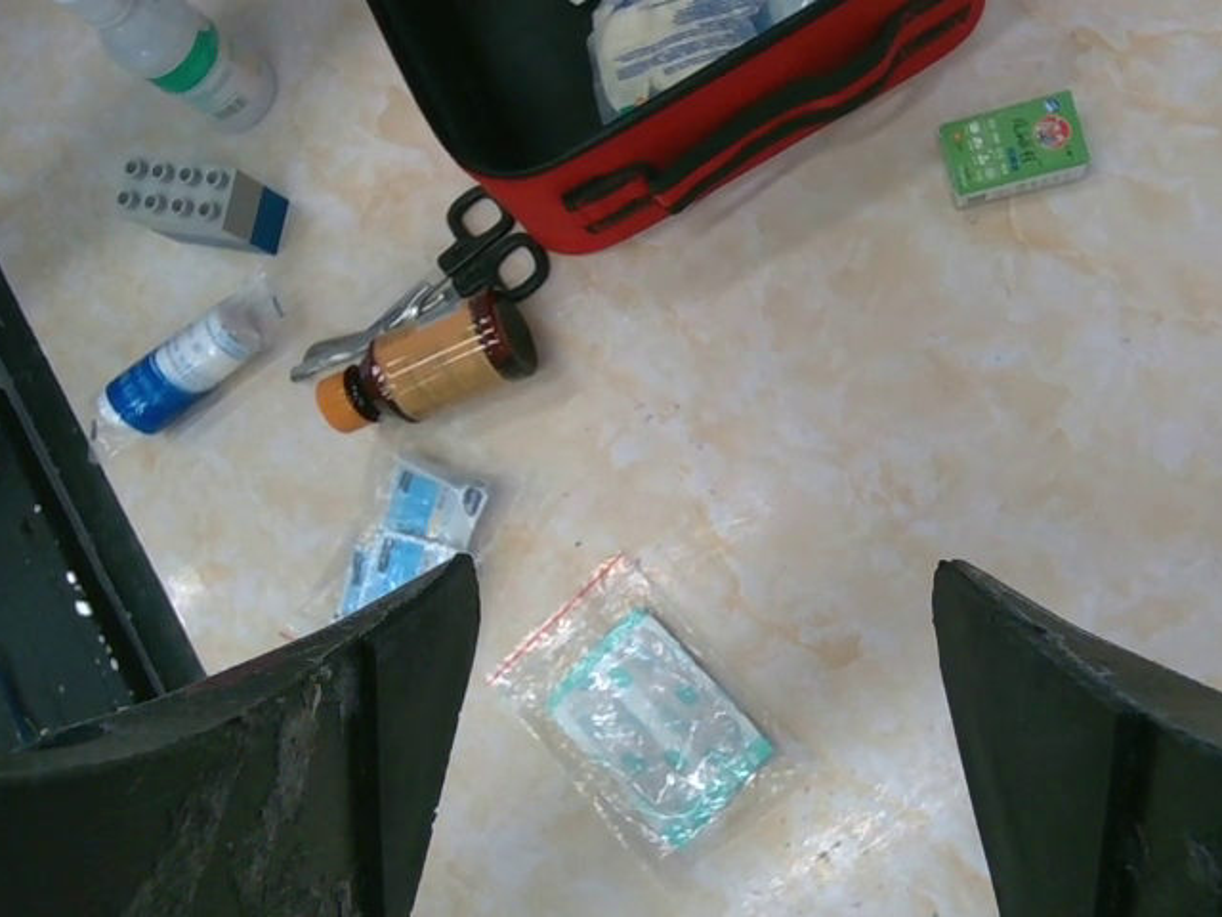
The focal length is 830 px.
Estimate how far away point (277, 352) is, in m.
0.43
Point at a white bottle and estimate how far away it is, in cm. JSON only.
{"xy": [167, 42], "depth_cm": 38.6}
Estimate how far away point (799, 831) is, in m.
0.36
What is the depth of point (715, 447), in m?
0.39
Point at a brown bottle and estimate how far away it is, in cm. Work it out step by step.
Pixel: (453, 358)
Opposite edges: (407, 328), (440, 407)
Apparent size = √((440 - 407)² + (407 - 328)²) = 86 px
Real size ≈ 3.8 cm
Depth = focal length × real size / apparent size = 830 × 3.8 / 86 = 36.7 cm
